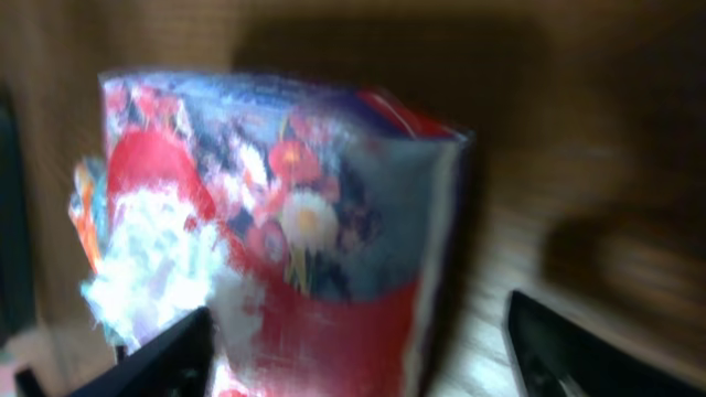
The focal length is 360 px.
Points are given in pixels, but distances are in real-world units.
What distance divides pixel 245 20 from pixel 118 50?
13.1cm

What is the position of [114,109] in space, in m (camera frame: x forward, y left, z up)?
(0.119, 0.079, 0.029)

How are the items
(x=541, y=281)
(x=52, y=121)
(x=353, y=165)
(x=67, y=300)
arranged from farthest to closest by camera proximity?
1. (x=67, y=300)
2. (x=52, y=121)
3. (x=541, y=281)
4. (x=353, y=165)

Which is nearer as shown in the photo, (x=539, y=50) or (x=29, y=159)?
(x=539, y=50)

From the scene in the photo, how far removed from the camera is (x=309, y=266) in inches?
3.37

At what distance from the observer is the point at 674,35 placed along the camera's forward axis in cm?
7.6

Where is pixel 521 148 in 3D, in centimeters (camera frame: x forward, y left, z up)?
(9.7, -4.7, 1.3)

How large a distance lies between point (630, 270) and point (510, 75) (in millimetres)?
57

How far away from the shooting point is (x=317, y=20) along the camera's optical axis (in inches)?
5.16

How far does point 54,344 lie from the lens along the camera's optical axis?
18.13 inches

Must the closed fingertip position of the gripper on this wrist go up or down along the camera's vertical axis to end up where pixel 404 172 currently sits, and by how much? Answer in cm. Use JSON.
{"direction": "up", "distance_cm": 4.0}

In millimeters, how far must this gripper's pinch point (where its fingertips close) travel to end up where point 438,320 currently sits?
40

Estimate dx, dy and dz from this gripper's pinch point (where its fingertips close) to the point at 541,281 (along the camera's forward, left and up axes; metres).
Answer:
(0.004, -0.053, 0.011)

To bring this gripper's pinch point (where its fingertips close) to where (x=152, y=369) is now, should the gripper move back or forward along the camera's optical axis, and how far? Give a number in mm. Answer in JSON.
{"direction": "back", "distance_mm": 29}

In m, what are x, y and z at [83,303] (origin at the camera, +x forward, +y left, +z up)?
(0.361, 0.271, -0.109)

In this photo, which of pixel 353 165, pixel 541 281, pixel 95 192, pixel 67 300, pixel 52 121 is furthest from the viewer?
pixel 67 300

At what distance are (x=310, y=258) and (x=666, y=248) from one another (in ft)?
0.270

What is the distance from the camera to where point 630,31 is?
80 millimetres

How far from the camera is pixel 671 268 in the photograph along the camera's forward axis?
81mm

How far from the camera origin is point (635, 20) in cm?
7.9

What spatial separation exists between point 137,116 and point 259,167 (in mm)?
55

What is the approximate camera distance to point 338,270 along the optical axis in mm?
85

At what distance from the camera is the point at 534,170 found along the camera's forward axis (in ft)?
0.314

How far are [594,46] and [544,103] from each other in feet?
0.052

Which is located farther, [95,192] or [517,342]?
[95,192]

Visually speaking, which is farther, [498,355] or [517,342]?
[498,355]
